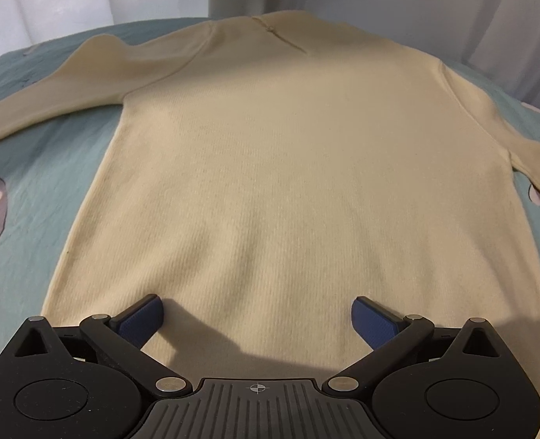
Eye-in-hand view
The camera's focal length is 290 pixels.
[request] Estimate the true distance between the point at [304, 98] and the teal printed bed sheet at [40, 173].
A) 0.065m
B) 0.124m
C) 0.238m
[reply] C
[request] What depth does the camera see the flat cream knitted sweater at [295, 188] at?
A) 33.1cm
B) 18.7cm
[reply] B
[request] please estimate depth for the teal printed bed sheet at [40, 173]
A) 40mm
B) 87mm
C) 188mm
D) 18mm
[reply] C
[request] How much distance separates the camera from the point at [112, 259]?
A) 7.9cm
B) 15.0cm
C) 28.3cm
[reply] B
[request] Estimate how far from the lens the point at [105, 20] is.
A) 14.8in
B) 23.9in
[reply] A
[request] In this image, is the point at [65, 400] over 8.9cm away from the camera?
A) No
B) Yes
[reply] A
